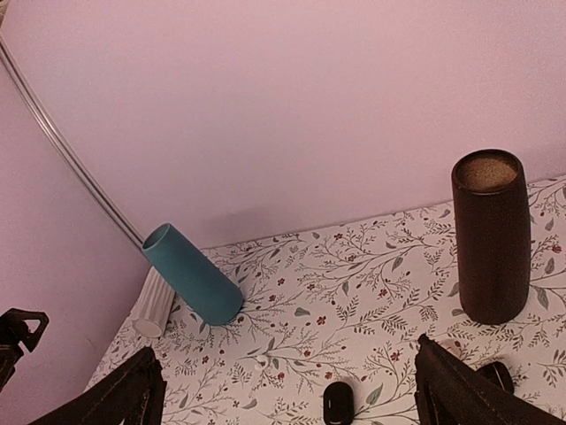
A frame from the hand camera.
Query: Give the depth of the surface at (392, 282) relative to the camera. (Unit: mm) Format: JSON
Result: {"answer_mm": 450}
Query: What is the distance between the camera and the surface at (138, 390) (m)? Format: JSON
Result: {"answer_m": 0.08}
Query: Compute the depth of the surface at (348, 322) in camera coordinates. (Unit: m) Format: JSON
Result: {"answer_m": 0.43}
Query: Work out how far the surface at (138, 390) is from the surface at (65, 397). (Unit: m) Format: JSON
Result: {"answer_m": 0.88}
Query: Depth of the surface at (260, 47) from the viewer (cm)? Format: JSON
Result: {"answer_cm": 44}
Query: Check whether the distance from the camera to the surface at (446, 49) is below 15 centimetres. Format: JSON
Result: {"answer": false}
